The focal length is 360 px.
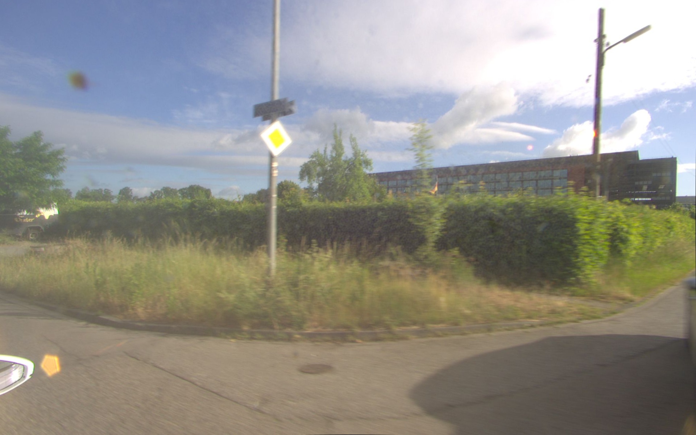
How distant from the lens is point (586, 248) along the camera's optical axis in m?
7.73

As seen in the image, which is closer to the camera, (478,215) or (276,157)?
(276,157)

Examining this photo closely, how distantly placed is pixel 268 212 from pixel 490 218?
7680 millimetres

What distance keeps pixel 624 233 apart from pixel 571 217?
351 centimetres

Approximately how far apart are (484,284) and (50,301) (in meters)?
8.37

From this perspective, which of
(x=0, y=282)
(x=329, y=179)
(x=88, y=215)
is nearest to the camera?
(x=0, y=282)

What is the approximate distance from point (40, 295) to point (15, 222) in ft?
62.1

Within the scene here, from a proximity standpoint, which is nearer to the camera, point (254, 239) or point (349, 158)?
point (254, 239)

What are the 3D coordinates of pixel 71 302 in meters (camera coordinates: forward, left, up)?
(6.06, 4.70, -1.29)

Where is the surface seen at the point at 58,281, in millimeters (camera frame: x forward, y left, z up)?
(6621, 5395, -1033)

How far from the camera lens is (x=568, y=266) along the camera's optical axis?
26.0 feet

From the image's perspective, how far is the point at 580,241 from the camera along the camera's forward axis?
7.79 metres

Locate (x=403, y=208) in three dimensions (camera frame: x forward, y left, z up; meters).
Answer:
(10.44, -1.61, 0.44)

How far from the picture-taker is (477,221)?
9.04 metres

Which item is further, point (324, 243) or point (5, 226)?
point (5, 226)

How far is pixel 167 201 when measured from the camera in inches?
682

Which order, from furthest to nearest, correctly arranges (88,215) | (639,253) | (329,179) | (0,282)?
(88,215) > (329,179) > (639,253) > (0,282)

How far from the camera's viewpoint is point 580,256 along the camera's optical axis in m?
7.77

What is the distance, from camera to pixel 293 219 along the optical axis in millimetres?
12543

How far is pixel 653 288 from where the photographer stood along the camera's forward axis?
8.17 metres

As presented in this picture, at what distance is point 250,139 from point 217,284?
2.51m

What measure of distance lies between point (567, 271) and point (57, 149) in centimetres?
2456

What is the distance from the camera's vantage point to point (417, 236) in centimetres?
1050
